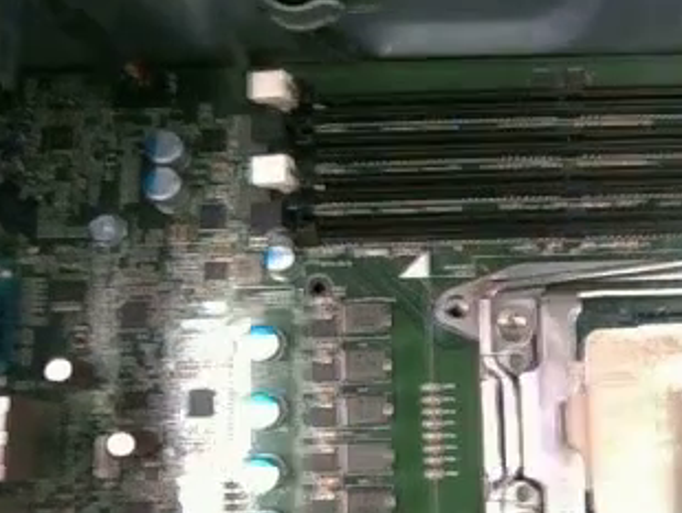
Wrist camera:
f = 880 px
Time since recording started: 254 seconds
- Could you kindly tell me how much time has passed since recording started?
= 254 seconds
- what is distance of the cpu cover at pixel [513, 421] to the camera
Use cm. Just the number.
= 19.2
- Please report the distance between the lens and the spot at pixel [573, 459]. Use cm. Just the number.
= 18.7
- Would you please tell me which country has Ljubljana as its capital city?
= Slovenia
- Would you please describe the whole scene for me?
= This is a close view of a green computer circuit board crowded with small electronic components. Long dark memory slots run across the upper right, with white latches at their left ends. A metal processor socket frame sits at the lower right, and several round capacitors stand on the left side.
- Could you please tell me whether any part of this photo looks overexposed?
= Yes, there is a strong bright glare on the lower left part of the board, and it washes out some detail.
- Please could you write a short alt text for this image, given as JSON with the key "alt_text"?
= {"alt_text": "Close-up of a green computer motherboard with memory slots, capacitors and a metal processor socket"}
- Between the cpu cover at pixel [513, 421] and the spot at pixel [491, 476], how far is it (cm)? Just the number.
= 1.3
